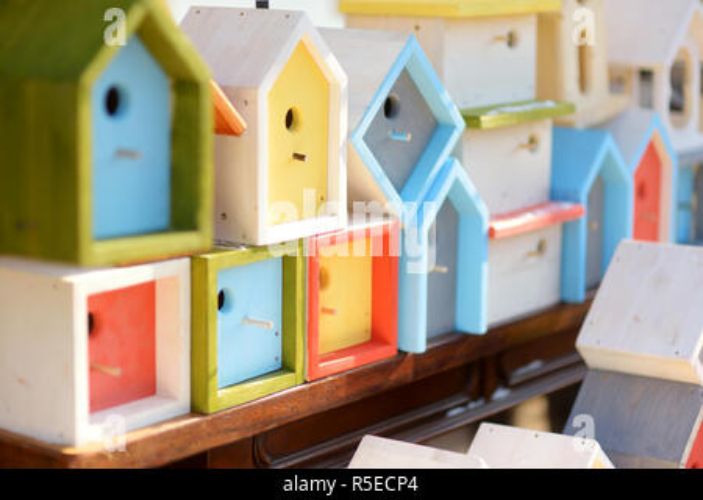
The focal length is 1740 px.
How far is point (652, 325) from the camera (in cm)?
212.5
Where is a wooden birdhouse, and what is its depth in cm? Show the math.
Location: (278, 122)
Edge pixels: (256, 10), (291, 238)
Apparent size = sqrt((291 - 256)**2 + (238 - 10)**2) = 231 px
Physical size ~ 24.4 cm
Depth = focal length * physical size / apparent size = 1740 * 24.4 / 231 = 183.8 cm
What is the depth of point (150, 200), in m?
1.647
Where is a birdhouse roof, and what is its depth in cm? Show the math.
Location: (255, 44)
Edge pixels: (183, 30), (336, 60)
Apparent size = sqrt((336 - 183)**2 + (60 - 30)**2) = 156 px
Physical size ~ 16.4 cm
Depth = focal length * physical size / apparent size = 1740 * 16.4 / 156 = 182.9 cm
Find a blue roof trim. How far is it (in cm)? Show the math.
Location: (438, 138)
Edge pixels: (403, 211), (416, 39)
Apparent size = sqrt((416 - 403)**2 + (211 - 39)**2) = 172 px
Physical size ~ 20.3 cm
Depth = focal length * physical size / apparent size = 1740 * 20.3 / 172 = 205.4 cm
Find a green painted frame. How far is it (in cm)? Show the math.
Location: (210, 327)
Edge pixels: (221, 410), (266, 247)
Apparent size = sqrt((266 - 221)**2 + (410 - 247)**2) = 169 px
Physical size ~ 17.4 cm
Depth = focal length * physical size / apparent size = 1740 * 17.4 / 169 = 179.1 cm
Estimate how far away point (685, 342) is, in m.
2.083
